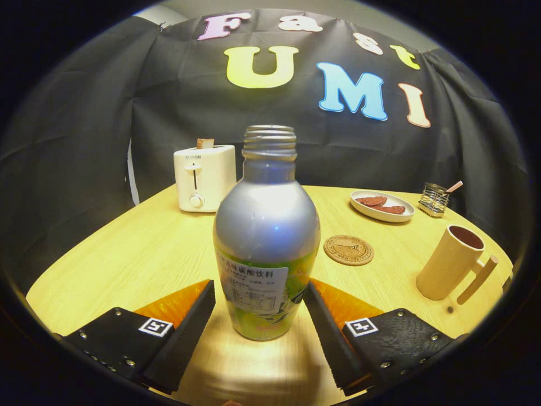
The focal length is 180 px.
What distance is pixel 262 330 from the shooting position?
11.6 cm

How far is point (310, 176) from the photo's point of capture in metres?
0.717

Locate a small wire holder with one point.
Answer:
[434, 199]

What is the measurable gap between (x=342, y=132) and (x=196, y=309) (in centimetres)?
77.5

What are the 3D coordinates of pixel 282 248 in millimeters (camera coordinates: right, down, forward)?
(6, 24, 83)

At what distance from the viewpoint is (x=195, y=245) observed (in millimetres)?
280

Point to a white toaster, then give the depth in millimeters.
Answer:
(204,177), 347 millimeters

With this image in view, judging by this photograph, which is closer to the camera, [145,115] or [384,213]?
[384,213]

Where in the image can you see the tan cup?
(451, 262)

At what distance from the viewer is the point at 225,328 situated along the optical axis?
0.144m

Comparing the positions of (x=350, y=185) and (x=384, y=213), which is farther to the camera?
(x=350, y=185)

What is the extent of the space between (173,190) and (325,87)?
2.380 ft

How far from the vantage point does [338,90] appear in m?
0.592

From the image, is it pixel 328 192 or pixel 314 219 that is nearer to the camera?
pixel 314 219

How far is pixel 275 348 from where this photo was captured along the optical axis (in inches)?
4.88

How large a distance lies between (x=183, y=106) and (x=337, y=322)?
81.8 centimetres

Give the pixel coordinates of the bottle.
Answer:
(266, 236)

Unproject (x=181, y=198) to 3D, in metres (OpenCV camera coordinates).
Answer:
(-0.189, -0.013, 0.360)

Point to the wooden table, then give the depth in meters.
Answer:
(143, 254), 0.240 meters

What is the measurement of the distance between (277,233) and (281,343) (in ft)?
0.489

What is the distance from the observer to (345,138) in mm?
666

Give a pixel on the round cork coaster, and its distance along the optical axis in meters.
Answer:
(348, 250), 0.275 meters

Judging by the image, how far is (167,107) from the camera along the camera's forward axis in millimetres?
574
